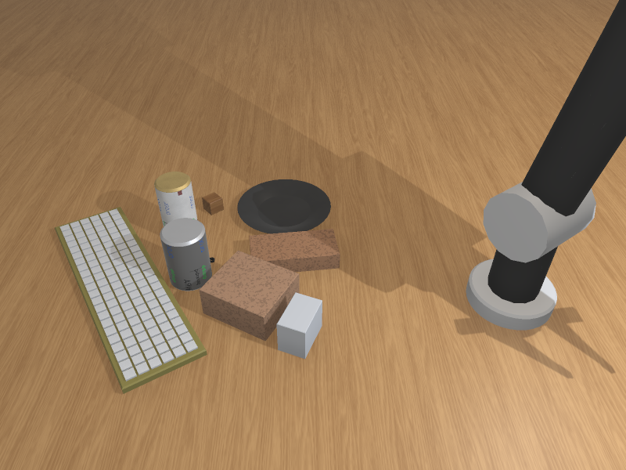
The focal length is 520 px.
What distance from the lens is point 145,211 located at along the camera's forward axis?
42.87 inches

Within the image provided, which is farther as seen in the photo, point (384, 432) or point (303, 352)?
point (303, 352)

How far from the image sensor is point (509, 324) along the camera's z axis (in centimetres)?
84.5

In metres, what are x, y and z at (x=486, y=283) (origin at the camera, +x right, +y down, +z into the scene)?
(0.294, 0.082, 0.887)

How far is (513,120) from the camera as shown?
1.42 meters

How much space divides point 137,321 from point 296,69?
109.2 centimetres

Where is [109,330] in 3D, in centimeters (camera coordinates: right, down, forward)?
(-32.1, 15.0, 82.4)

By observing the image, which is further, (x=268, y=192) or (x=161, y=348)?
(x=268, y=192)

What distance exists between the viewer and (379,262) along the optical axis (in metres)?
0.98

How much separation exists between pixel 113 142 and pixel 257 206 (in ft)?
1.53

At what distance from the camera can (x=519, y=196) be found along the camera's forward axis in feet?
2.40

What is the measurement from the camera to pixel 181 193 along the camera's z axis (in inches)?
37.44

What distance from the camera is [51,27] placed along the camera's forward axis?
6.426 feet

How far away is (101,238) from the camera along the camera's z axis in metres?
0.99

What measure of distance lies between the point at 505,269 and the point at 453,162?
0.48 metres

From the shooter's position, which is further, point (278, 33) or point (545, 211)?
point (278, 33)

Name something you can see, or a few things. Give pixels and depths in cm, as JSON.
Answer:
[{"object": "box", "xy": [249, 294], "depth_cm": 83.2}, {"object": "plate", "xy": [284, 206], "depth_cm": 110.1}, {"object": "can", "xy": [186, 253], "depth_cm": 85.6}]

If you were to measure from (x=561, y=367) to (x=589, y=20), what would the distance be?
180.2 centimetres
